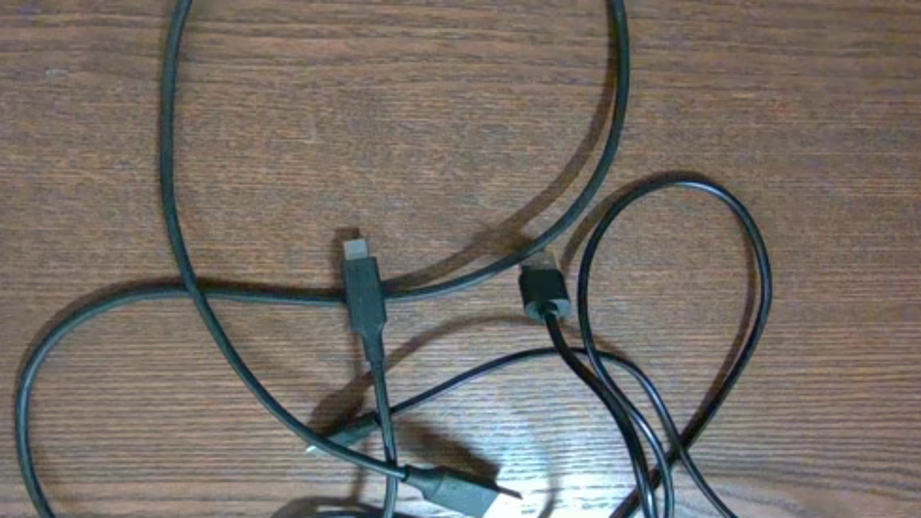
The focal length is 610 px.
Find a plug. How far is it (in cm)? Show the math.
Position in the image: (541, 279)
Endpoints: (520, 292), (564, 279)
Size in the image = √((564 - 520)² + (292 - 279)²) = 46 px
Actual size ≈ 1.5 cm
Depth = focal length · actual size / size in the image = 610 · 1.5 / 46 = 19.9 cm
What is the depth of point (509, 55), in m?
0.204
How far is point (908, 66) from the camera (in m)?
0.223
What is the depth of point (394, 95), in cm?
20.2
